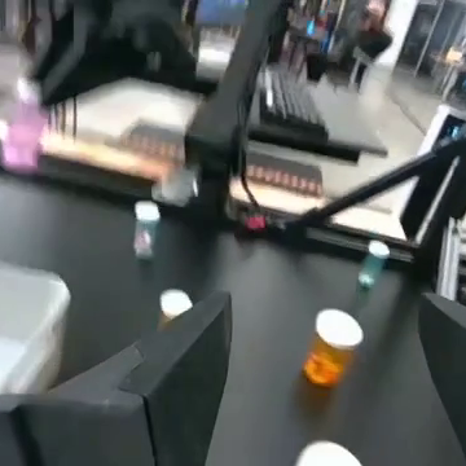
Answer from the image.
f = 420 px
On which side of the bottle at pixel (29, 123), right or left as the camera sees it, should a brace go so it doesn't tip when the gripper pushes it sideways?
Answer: left
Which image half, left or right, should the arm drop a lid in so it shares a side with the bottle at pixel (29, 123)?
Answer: left
